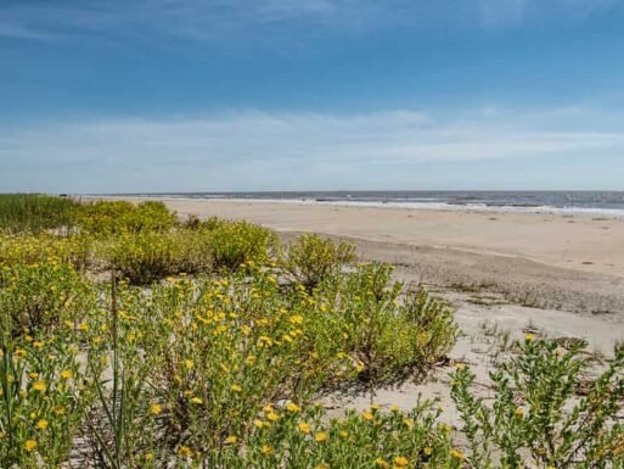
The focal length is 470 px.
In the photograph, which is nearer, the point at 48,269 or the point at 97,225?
the point at 48,269

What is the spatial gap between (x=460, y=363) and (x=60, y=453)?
11.9 feet

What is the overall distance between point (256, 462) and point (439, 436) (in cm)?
102

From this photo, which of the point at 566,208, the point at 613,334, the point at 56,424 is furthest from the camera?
the point at 566,208

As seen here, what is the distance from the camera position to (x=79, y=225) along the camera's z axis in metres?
13.8

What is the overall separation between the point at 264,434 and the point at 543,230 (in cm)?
2038

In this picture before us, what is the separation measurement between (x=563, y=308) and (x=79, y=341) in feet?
22.0

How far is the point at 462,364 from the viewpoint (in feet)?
15.4

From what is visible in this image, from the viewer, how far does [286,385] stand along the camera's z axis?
364 centimetres

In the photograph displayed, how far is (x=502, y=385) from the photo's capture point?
8.63 ft

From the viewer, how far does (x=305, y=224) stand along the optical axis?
23.9 metres

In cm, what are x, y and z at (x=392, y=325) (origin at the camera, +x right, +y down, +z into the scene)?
(75, 85, 438)

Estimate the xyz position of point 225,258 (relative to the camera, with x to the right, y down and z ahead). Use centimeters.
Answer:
(-162, 46, 890)

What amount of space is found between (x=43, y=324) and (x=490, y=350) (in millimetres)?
4766

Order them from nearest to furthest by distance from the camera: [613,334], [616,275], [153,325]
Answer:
[153,325] < [613,334] < [616,275]

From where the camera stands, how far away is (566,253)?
45.2ft

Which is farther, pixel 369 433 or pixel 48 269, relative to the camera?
pixel 48 269

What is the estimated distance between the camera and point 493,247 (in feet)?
49.1

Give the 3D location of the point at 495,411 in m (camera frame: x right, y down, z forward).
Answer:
(1.12, 1.08, 2.85)

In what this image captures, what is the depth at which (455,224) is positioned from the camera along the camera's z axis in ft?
75.3

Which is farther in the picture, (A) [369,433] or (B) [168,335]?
(B) [168,335]

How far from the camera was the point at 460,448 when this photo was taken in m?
3.21

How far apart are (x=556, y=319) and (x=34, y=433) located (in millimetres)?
6428
